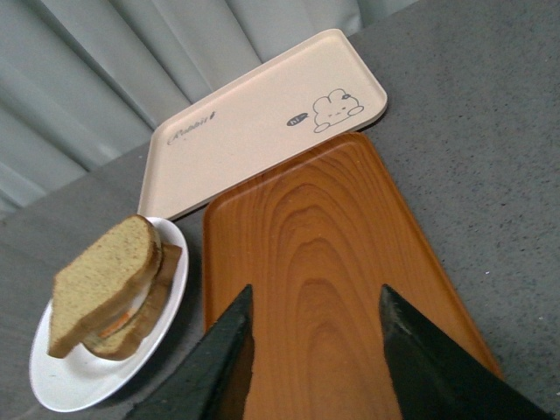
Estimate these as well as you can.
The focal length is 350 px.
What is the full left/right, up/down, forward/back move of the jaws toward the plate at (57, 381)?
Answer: left: 0.245 m, then down: 0.267 m, then forward: 0.151 m
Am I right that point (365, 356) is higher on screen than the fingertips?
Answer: no
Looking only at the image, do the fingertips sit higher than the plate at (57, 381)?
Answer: yes
